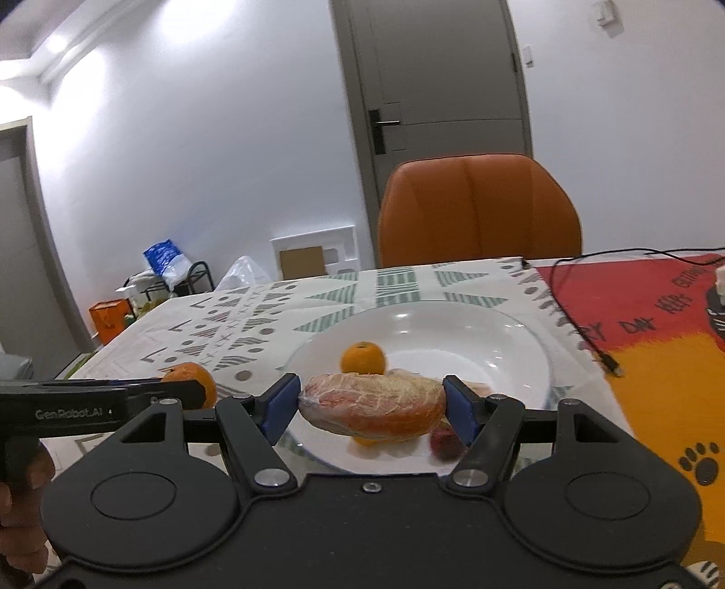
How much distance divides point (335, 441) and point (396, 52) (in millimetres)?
1713

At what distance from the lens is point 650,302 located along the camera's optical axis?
0.325 metres

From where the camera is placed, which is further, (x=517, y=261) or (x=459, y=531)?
(x=517, y=261)

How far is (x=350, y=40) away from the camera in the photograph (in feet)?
4.295

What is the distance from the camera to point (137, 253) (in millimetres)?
1872

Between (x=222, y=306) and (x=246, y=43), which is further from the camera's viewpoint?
(x=246, y=43)

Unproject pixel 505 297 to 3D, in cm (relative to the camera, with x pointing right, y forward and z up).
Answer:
(16.0, 38.8, 0.1)

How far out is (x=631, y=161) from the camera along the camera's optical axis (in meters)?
0.712

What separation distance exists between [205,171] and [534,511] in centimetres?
200.9

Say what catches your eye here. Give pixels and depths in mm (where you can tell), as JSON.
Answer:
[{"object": "plate", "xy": [512, 335], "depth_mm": 266}, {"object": "black cable", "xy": [609, 362]}, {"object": "door", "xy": [435, 132], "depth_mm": 1487}, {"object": "plastic-wrapped grapefruit wedge", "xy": [373, 404], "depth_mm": 111}]

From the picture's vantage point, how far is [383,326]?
0.325m

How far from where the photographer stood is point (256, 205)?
1712 millimetres

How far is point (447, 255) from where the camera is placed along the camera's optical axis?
0.740m

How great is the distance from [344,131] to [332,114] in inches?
4.24

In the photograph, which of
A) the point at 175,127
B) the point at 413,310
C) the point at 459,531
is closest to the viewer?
the point at 459,531

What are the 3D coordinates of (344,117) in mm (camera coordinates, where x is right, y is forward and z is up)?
(-138, 1491, 891)

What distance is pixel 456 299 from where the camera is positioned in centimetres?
40.5

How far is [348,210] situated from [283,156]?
445 millimetres
